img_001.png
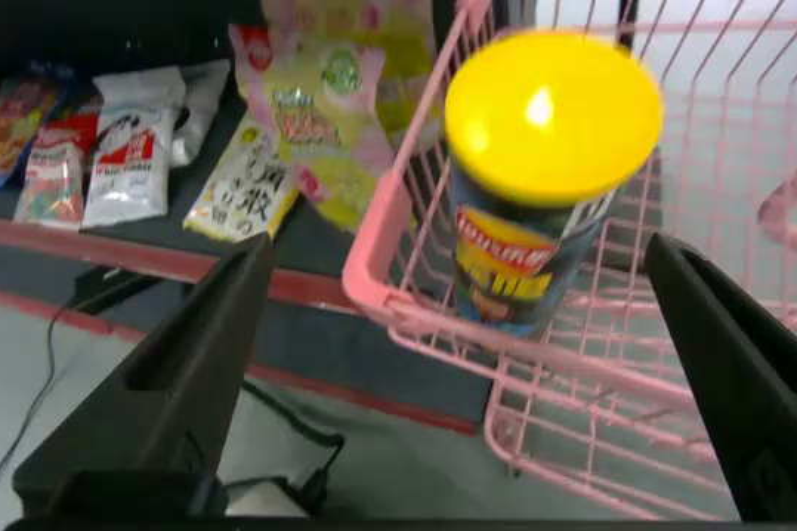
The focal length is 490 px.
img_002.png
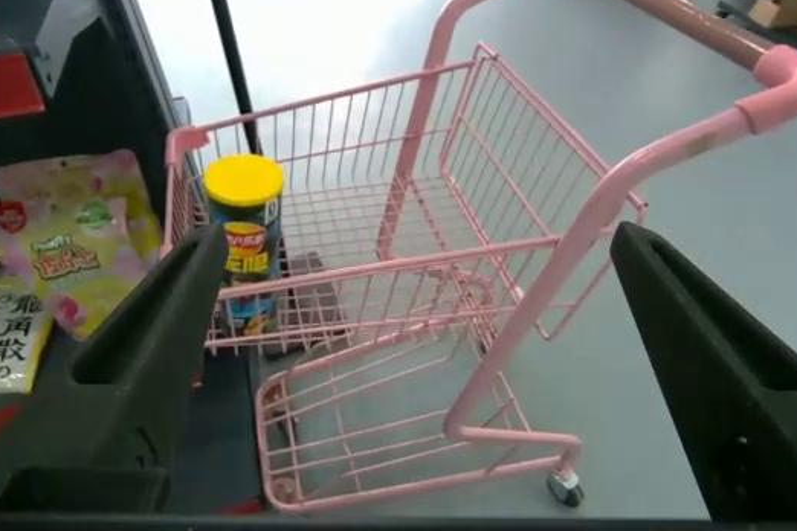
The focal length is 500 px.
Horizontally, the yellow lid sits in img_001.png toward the right.
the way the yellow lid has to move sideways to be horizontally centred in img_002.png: right.
